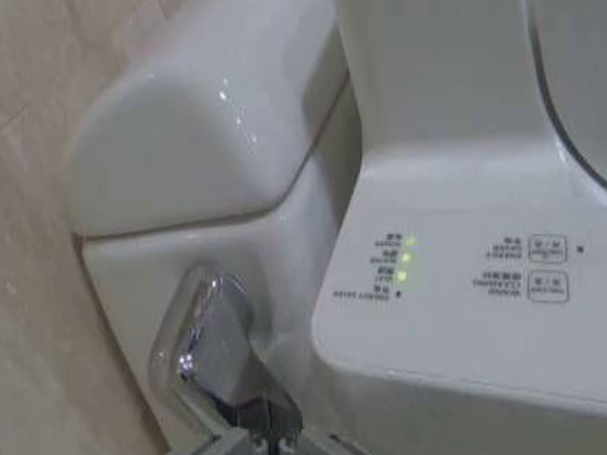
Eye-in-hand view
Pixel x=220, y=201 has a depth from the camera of 0.256 meters.
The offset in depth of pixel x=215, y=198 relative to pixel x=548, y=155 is 0.038 meters.
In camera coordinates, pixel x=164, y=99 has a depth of 0.247 meters.
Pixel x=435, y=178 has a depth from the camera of 0.231 meters.
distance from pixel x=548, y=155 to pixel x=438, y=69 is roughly 0.055 meters
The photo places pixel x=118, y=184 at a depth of 0.281 meters.
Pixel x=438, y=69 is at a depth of 0.219 meters.
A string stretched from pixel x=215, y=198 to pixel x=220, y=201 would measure 0.003 meters.
